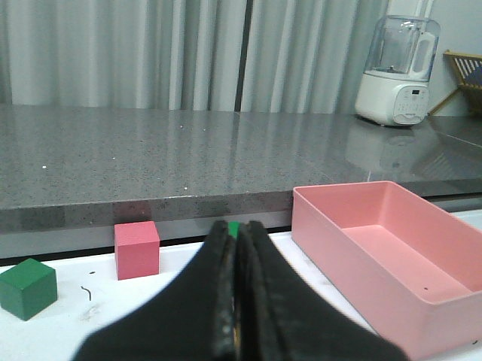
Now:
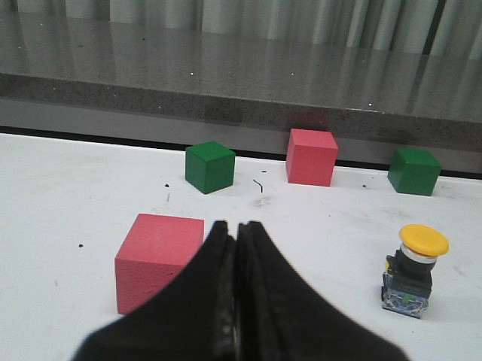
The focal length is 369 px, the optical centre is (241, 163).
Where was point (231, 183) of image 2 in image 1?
[56, 298]
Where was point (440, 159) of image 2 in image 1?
hidden
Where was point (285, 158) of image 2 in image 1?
[113, 250]
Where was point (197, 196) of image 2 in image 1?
[16, 326]
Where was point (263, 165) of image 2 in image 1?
[92, 265]
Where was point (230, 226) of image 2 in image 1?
[56, 354]
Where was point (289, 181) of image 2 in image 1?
[119, 278]
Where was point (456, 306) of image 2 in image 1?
out of view
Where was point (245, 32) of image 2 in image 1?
[64, 102]
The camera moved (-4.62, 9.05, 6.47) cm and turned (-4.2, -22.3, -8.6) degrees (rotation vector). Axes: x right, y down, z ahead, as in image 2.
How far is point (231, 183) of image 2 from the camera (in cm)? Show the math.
Same point in image 1: (56, 298)
Lens distortion: small
With the camera's turn undone = (56, 298) rotated by (4.2, 22.3, 8.6) degrees = (201, 240)
Parallax in y = 240 − 183 = 57 px
Pixels from centre = 240 − 163 = 77 px
Depth = (focal length × move down − pixels from centre × move ahead) ÷ parallax = (369 × 9.05 − 77 × 6.47) ÷ 57 = (3339.45 − 498.19) ÷ 57 = 2841.26 ÷ 57 = 49.8 cm
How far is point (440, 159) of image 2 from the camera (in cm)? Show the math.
Same point in image 1: hidden, so can't triangulate
Depth ≈ 57.2 cm
